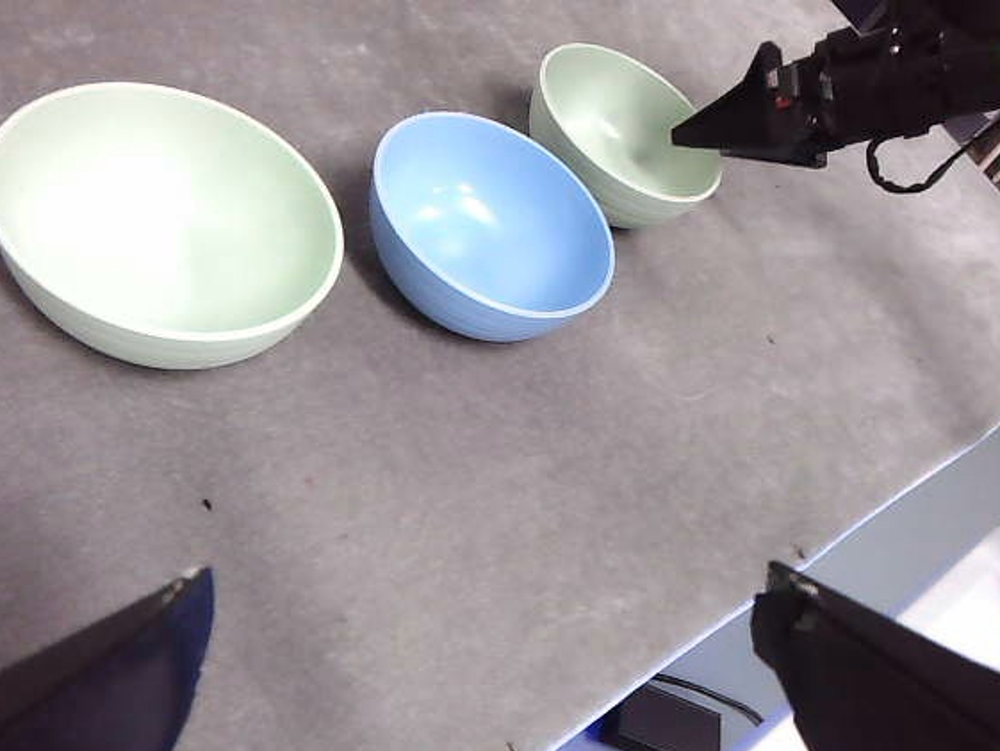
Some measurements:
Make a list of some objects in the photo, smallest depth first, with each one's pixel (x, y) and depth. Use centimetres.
- blue bowl: [476, 223]; 47.4 cm
- light green bowl: [610, 116]; 58.9 cm

